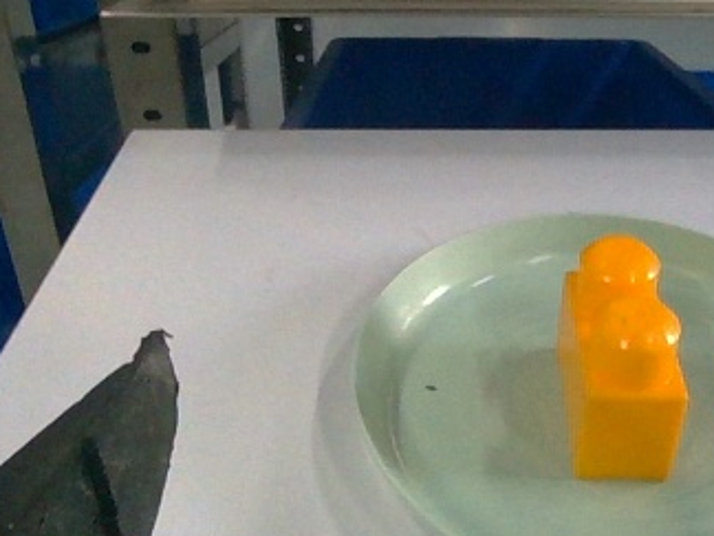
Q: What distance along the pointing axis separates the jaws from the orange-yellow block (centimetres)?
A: 13.1 centimeters
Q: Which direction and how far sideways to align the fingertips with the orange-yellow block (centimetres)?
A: 4.2 centimeters to the right
